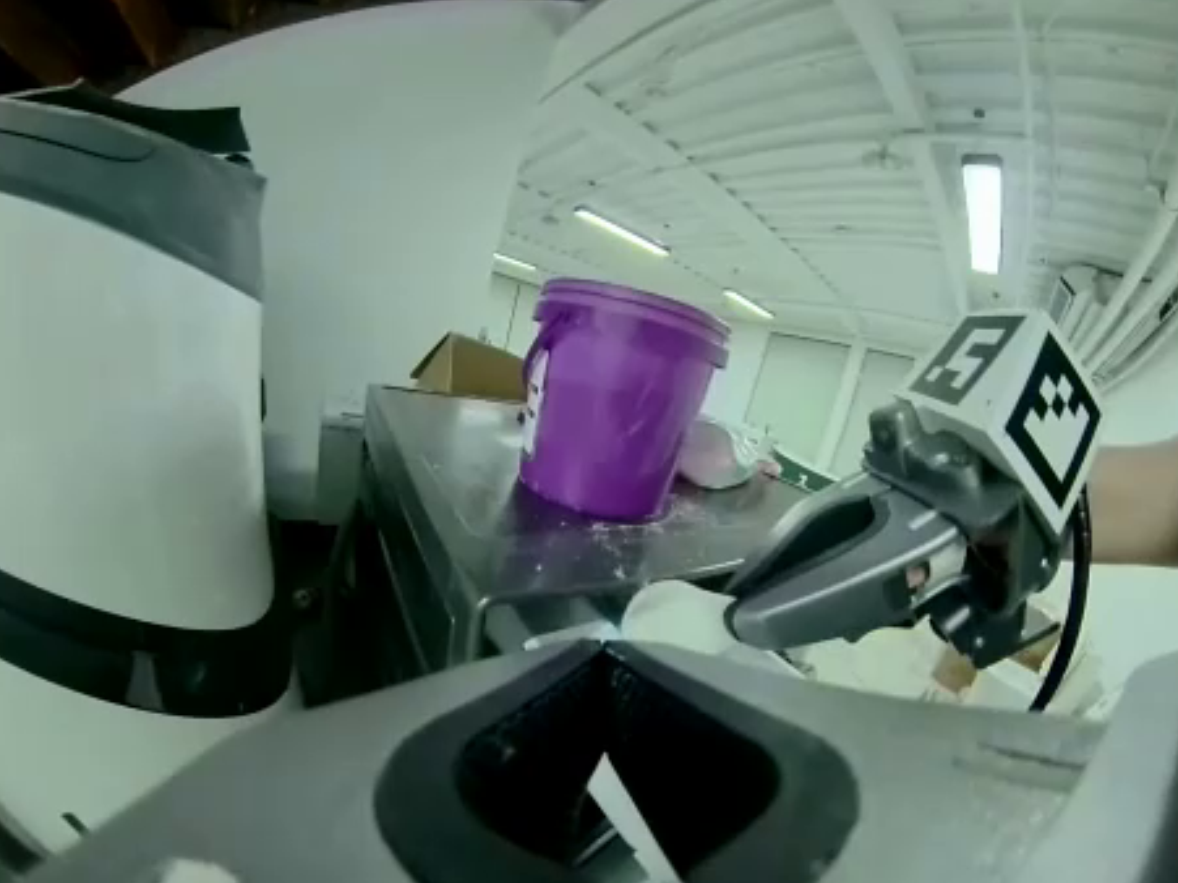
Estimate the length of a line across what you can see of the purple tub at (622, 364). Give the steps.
Real size ≈ 13.2 cm
Edge pixels: (526, 379), (690, 423)
Size in the image = √((690 - 526)² + (423 - 379)²) = 170 px
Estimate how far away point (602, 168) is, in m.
2.963
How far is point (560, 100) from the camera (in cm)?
206.9
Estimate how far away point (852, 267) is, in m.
3.312
